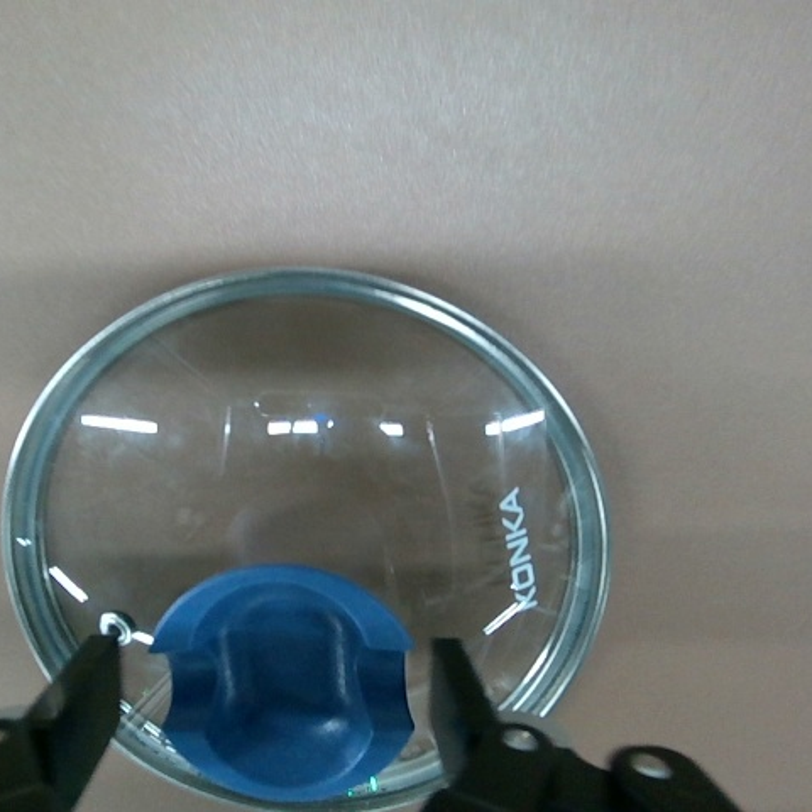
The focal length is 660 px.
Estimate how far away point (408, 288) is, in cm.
16.9
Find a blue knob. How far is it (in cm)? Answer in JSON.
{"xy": [278, 687], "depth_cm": 14.8}
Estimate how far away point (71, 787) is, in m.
0.126
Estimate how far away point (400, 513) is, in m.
0.187
